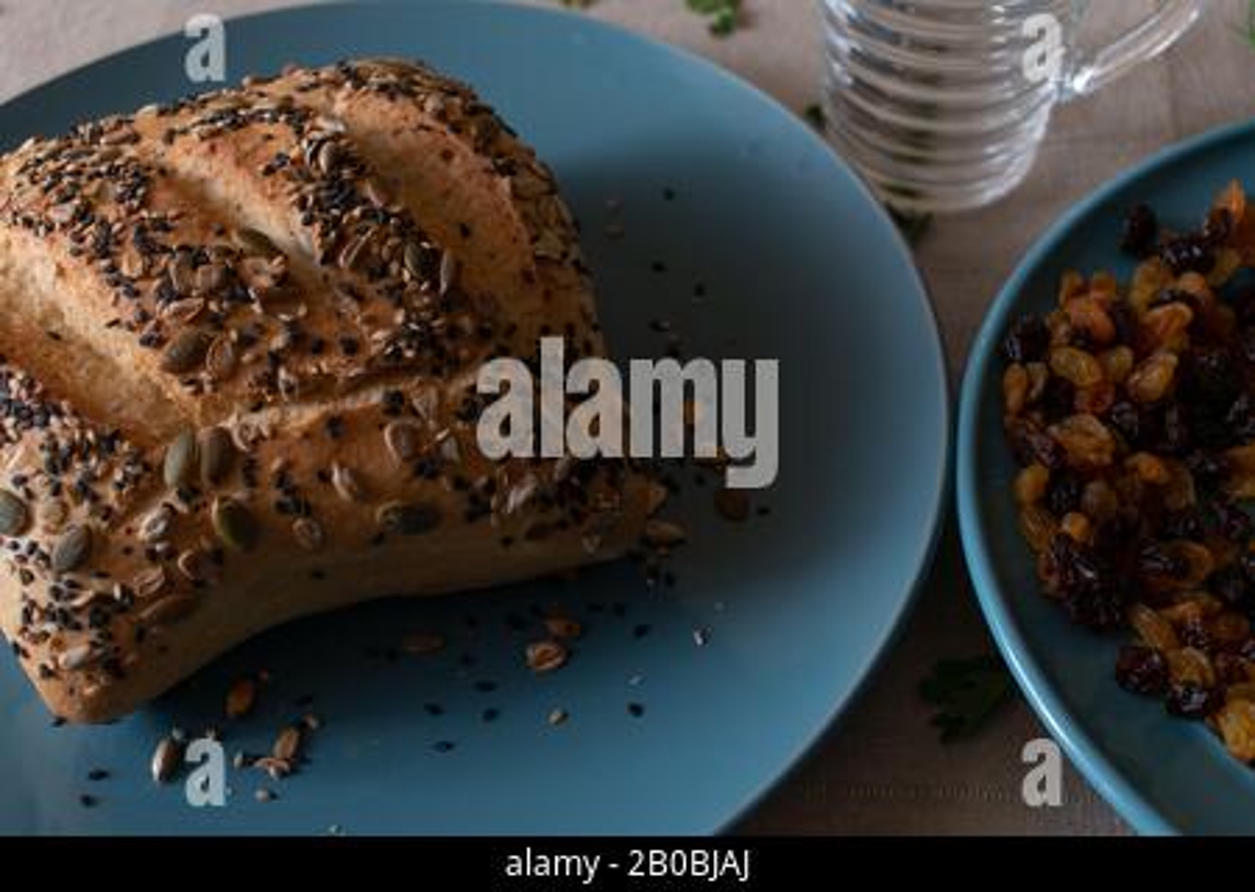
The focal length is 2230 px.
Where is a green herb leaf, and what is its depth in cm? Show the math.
Position in the image: (966, 695)
Opposite edges: (932, 720), (1005, 667)
Size in the image = √((1005 - 932)² + (720 - 667)²) = 90 px
Actual size ≈ 1.9 cm
Depth = focal length × actual size / size in the image = 2230 × 1.9 / 90 = 47.1 cm
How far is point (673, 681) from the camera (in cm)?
46.8
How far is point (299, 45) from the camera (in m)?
0.58
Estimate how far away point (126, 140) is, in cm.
49.6
